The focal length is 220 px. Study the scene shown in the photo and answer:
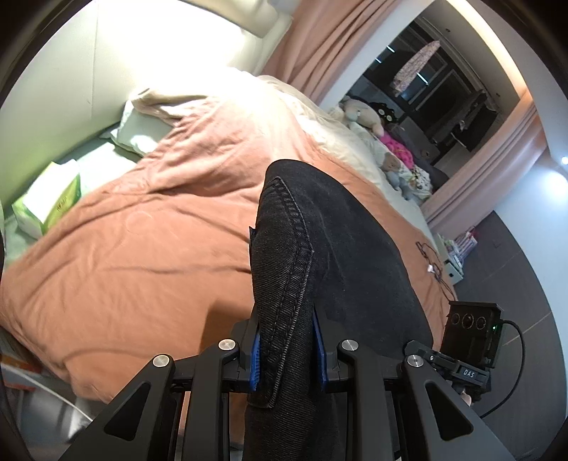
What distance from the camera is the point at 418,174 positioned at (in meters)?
1.61

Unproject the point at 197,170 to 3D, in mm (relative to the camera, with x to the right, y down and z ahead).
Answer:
(-175, -144, 389)

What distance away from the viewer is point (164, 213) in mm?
356

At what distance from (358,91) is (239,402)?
2571 mm

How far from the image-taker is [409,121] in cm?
190.7

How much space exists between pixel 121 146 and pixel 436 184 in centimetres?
228.4

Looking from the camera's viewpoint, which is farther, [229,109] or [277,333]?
[229,109]

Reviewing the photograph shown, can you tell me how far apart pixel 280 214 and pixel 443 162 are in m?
2.89

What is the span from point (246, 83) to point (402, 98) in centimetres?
213.3

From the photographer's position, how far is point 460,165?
1770 millimetres

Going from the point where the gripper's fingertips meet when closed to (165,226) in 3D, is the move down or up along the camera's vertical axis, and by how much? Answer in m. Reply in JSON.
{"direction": "up", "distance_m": 0.065}

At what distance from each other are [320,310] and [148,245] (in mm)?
321

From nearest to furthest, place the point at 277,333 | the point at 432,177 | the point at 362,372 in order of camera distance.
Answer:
the point at 362,372 → the point at 277,333 → the point at 432,177

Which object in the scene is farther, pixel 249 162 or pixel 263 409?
pixel 249 162

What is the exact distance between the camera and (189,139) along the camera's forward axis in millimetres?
374

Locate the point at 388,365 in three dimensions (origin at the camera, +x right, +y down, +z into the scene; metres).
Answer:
(0.039, 0.046, 0.067)

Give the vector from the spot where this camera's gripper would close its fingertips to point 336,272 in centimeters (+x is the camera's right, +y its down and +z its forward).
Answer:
(3.3, -1.6, 0.9)

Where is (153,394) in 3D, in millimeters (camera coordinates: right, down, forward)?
(-42, 48, 47)

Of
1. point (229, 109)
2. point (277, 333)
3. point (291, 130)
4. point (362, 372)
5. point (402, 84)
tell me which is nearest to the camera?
point (362, 372)

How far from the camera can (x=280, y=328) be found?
8.9 cm

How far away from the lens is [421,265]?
33.75 inches

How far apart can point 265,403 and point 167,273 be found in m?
0.29

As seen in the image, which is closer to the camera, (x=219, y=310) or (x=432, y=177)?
(x=219, y=310)

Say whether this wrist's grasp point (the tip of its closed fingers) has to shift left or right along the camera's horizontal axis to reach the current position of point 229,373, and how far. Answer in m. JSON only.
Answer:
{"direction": "left", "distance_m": 0.020}

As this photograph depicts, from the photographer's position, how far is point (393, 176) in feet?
4.79

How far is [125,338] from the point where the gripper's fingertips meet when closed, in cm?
23.1

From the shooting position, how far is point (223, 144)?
1.353ft
